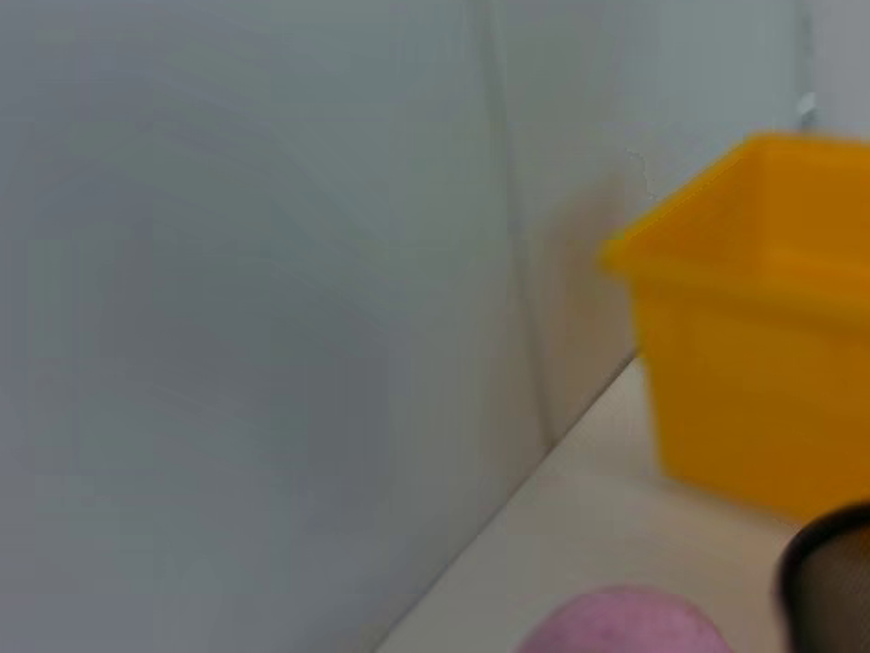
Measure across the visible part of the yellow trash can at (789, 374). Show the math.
Physical size ≈ 17.4 cm
Opposite edges: (789, 135), (789, 517)
Size in the image = 517 - 135 = 382 px
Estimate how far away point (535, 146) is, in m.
0.50
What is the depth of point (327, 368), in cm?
39.7
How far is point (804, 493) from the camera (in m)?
0.45
